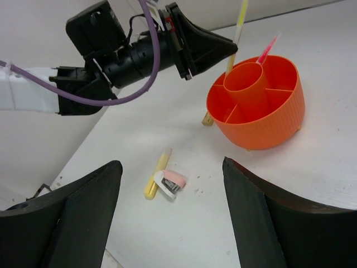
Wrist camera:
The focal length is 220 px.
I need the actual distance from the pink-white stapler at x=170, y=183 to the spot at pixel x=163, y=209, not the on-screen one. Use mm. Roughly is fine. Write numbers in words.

Fifty-one millimetres

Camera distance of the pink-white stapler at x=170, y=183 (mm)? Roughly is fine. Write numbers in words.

Four hundred twenty-two millimetres

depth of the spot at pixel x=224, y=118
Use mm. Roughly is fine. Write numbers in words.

Three hundred ninety-six millimetres

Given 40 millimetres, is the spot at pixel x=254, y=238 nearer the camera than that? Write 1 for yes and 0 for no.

0

